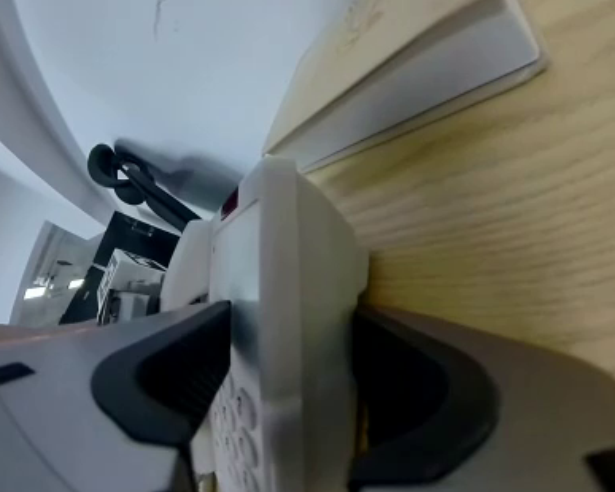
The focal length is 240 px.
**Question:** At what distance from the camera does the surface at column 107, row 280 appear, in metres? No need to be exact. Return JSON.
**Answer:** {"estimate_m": 0.23}

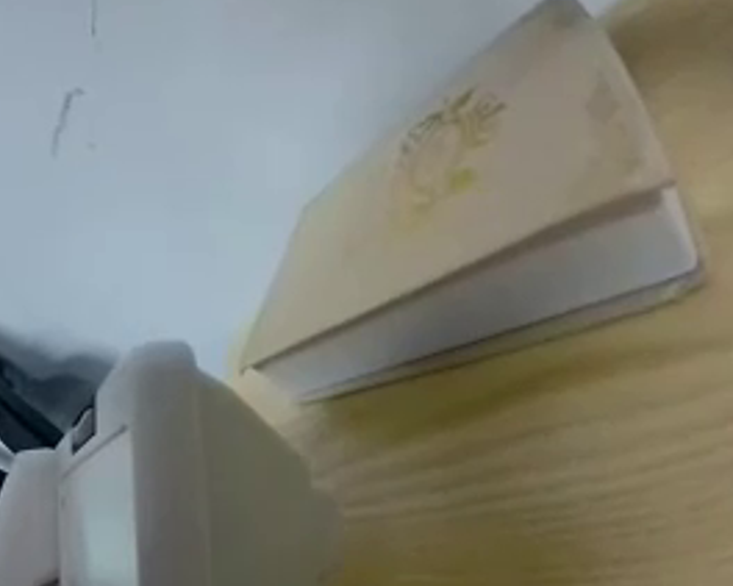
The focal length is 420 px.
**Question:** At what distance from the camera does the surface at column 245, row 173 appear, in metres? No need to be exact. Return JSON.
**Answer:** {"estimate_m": 0.33}

